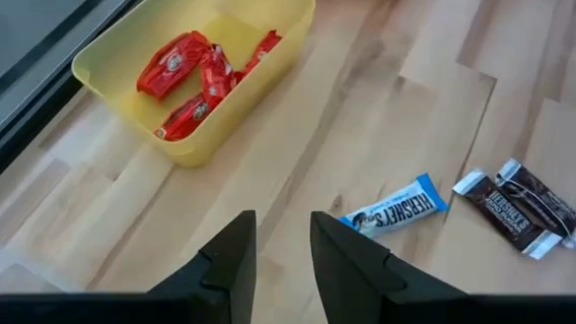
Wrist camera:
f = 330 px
The side of the gripper that the dark brown candy bar at column 533, row 240 is on is the right.
Seen from the wrist camera, the dark brown candy bar at column 533, row 240 sits off the gripper axis vertically, at 0.085 m down.
The forward distance from the fingertips along the tool axis to the dark brown candy bar at column 533, row 240 is 0.124 m.
